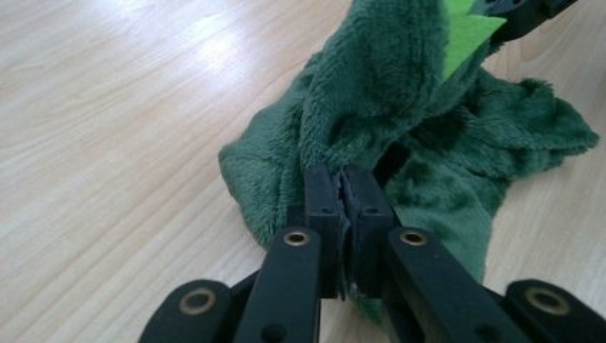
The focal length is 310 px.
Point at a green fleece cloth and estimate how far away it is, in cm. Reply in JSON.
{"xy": [486, 129], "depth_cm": 15.1}
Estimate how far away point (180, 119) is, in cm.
19.8
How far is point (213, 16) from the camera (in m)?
0.256
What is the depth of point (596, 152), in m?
0.177
